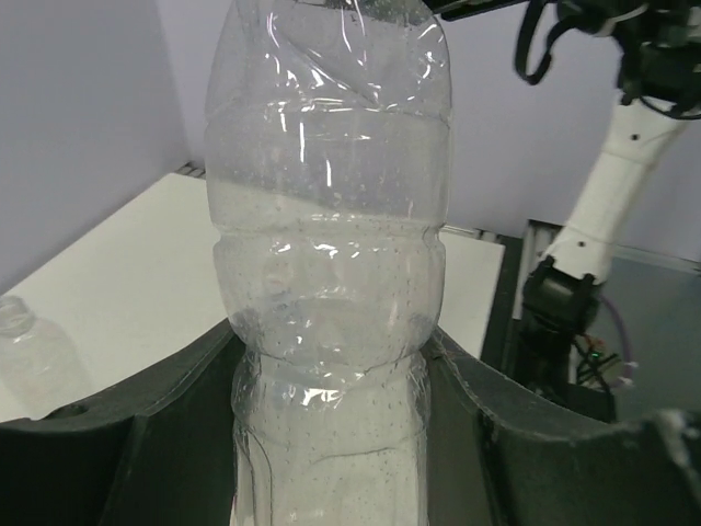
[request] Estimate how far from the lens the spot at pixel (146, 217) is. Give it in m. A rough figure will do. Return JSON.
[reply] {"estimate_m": 0.88}
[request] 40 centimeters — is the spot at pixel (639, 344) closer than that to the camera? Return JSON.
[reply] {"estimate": false}
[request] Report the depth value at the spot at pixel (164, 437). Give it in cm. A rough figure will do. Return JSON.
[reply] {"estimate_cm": 8}
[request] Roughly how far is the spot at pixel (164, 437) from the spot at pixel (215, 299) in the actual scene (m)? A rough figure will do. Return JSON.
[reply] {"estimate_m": 0.66}
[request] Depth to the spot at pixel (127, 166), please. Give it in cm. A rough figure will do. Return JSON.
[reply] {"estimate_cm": 90}
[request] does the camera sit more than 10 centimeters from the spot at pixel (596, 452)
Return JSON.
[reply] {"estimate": false}
